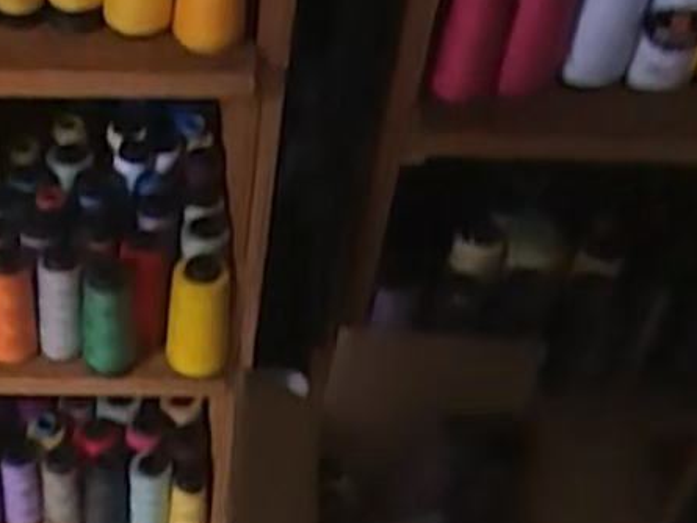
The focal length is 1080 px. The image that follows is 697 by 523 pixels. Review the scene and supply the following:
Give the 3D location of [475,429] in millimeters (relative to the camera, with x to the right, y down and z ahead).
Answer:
(106, 148, 983)

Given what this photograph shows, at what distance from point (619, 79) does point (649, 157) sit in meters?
0.064

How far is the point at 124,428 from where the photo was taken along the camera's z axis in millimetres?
1155

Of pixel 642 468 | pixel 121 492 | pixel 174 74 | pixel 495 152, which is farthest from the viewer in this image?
pixel 121 492

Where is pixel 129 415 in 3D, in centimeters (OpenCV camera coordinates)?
(-24.0, 17.0, 116.2)

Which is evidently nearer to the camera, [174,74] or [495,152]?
[174,74]

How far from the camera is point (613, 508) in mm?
930

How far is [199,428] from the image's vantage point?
3.900 feet

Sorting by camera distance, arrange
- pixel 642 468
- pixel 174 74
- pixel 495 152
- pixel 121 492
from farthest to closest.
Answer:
pixel 121 492 → pixel 642 468 → pixel 495 152 → pixel 174 74

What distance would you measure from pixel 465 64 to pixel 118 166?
34.9 cm

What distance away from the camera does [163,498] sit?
1.123m

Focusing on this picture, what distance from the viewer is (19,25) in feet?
2.471

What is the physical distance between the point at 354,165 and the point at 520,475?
30.0 centimetres

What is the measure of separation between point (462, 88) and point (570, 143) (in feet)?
0.282

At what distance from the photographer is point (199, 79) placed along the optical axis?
77.1 centimetres

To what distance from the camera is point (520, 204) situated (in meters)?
1.024

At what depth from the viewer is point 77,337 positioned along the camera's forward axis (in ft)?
3.037

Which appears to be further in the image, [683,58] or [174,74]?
[683,58]

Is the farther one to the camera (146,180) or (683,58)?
(146,180)

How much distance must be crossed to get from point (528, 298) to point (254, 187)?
0.281 meters

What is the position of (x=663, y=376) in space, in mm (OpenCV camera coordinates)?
(321, 124, 1234)

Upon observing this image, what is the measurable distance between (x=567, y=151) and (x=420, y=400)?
256 millimetres

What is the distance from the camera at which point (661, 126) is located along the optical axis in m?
0.875
